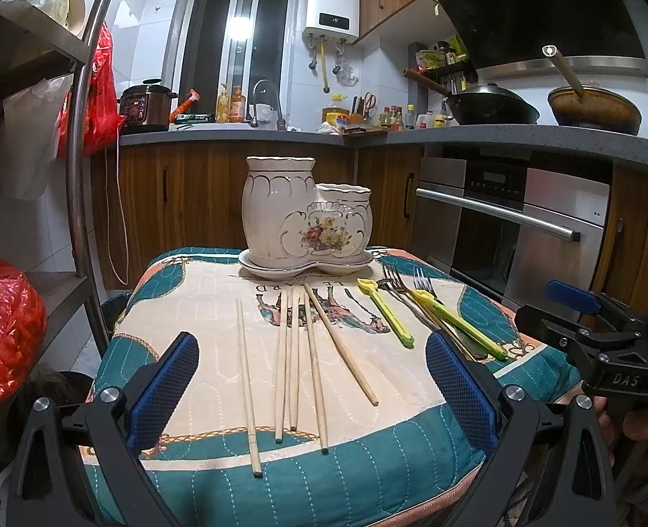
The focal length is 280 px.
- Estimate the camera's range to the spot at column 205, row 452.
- Approx. 118 mm
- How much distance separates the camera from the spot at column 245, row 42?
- Approx. 1429 mm
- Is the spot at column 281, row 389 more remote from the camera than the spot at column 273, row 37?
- No
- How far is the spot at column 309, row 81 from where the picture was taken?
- Approx. 1526 mm
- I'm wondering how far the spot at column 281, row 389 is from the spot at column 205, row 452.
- Approx. 68 mm
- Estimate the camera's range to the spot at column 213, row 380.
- Approx. 173 mm
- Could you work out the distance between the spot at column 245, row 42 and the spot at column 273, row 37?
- Approx. 201 mm
